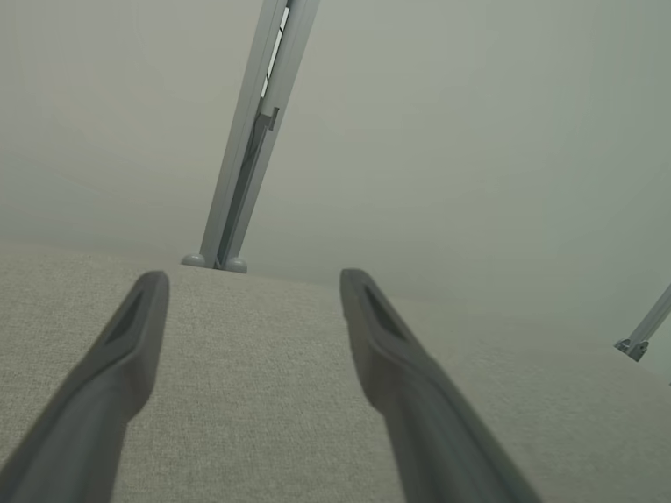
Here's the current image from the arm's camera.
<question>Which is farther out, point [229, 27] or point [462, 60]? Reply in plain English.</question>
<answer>Point [462, 60].</answer>
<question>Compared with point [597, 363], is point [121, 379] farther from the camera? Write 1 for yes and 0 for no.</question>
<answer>0</answer>
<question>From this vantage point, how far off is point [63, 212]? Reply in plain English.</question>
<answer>The camera is 58.3 centimetres from point [63, 212].</answer>
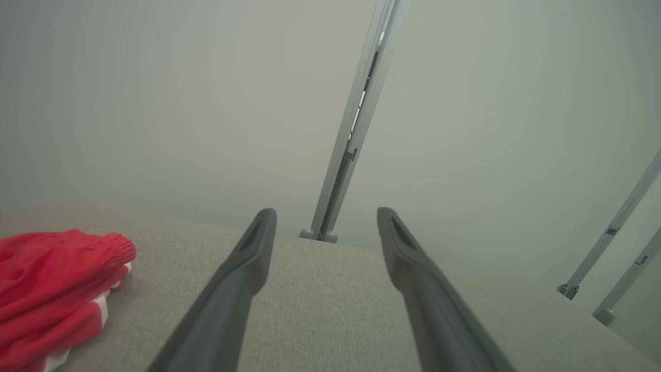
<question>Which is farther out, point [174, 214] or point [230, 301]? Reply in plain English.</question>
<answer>Point [174, 214].</answer>
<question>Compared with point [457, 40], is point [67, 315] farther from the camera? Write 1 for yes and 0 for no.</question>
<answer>0</answer>
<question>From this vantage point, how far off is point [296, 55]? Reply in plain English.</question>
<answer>The camera is 56.7 centimetres from point [296, 55].</answer>
